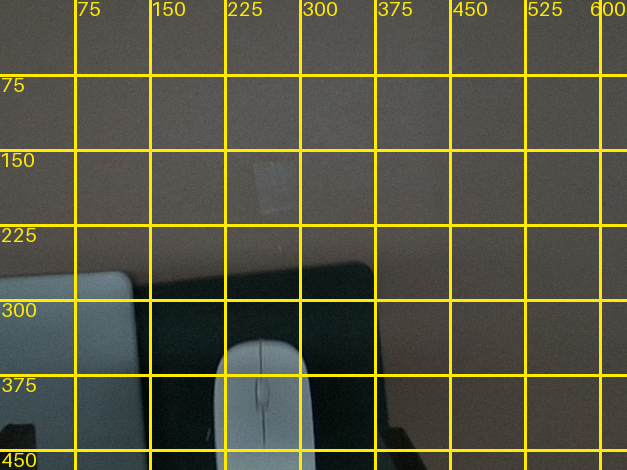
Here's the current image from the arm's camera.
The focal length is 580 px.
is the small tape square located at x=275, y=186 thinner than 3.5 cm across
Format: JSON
{"estimate": true}
